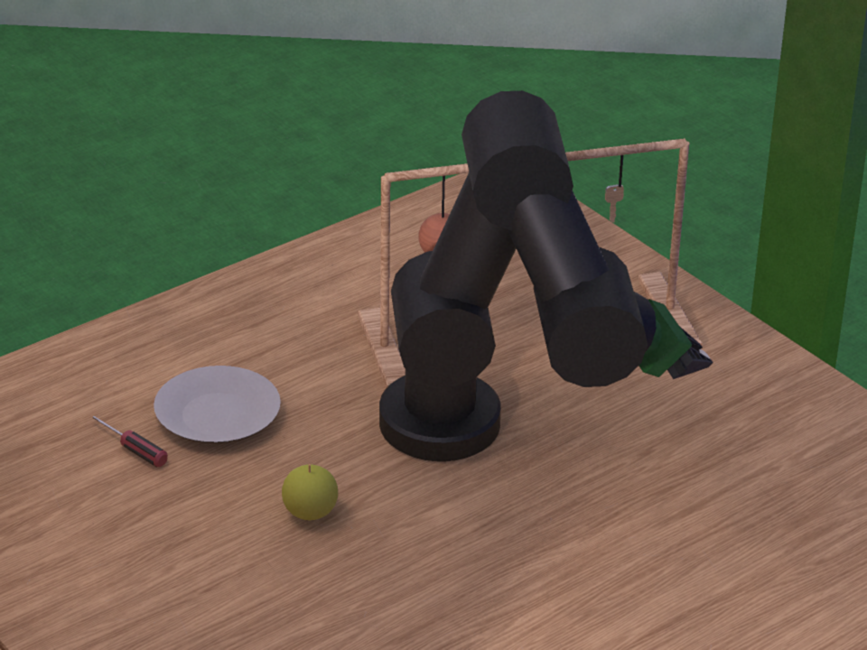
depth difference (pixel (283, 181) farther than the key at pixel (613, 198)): 2.0 metres
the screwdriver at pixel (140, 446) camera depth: 2.7 metres
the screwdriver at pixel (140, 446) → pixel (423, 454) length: 0.3 metres
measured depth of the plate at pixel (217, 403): 2.8 metres
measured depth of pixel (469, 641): 2.5 metres
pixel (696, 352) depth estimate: 2.8 metres
